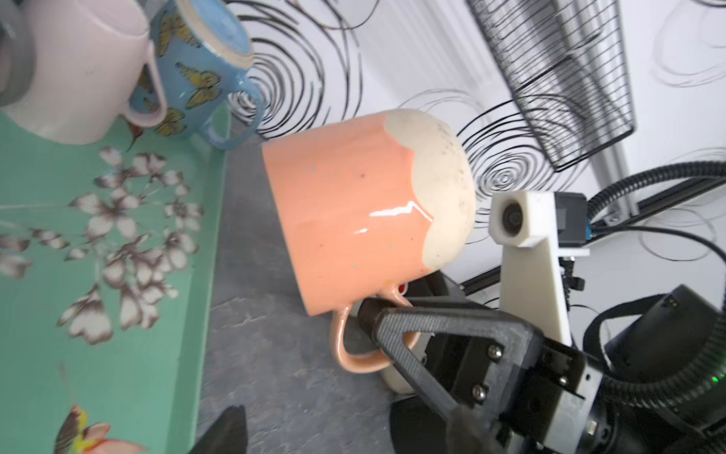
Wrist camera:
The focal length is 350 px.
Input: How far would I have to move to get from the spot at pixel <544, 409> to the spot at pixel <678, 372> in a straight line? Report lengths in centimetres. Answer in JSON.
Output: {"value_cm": 7.4}
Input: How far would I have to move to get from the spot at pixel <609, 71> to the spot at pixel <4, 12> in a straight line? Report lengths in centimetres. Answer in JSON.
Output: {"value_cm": 66.8}
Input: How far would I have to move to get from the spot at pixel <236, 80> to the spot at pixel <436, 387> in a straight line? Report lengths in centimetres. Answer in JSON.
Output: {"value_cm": 30.2}
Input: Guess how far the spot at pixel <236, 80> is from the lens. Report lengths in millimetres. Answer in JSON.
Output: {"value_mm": 327}
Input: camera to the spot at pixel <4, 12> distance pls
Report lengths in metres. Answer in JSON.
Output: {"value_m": 0.182}
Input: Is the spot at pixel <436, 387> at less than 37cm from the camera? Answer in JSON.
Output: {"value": true}
